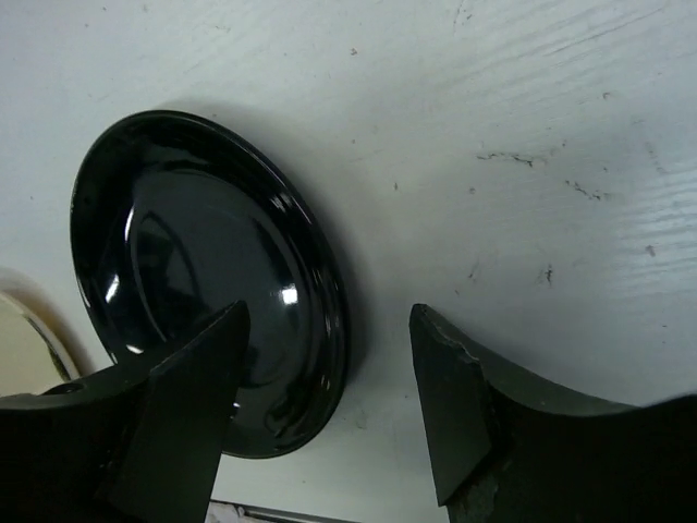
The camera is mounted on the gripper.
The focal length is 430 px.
I want the one farther from the camera, the surface at (x=242, y=505) or the glossy black plate located at (x=197, y=263). Tell me briefly. My answer is the surface at (x=242, y=505).
Distance from camera: which is greater, the surface at (x=145, y=17) or the surface at (x=669, y=202)? Tell me briefly. That's the surface at (x=145, y=17).
Checking: how far is the glossy black plate located at (x=197, y=263) from the surface at (x=452, y=74)? Roughly is fine. Tell me briefly. It comes to 126 millimeters.
Between the surface at (x=652, y=146) and the surface at (x=291, y=291), which is nearer the lens? Tell me briefly. The surface at (x=652, y=146) sits closer.
